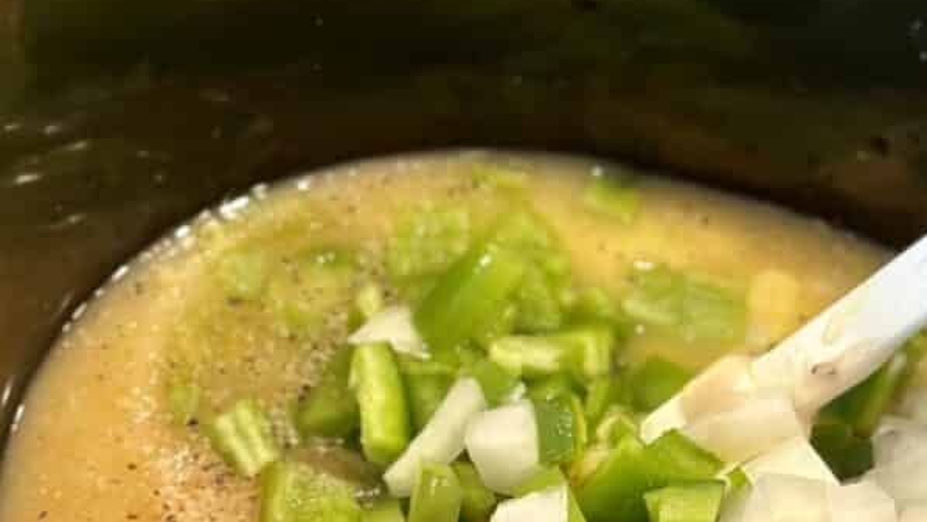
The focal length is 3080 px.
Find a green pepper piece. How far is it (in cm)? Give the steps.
Location: (379, 403)
Endpoints: (371, 341), (387, 465)
Span in pixels = √((387 - 371)² + (465 - 341)²) = 125 px
True span ≈ 2.3 cm
Depth = focal length · true span / span in pixels = 3080 · 2.3 / 125 = 56.7 cm
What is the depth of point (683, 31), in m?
0.619
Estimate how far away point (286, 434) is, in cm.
59.1
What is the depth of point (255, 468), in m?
0.582
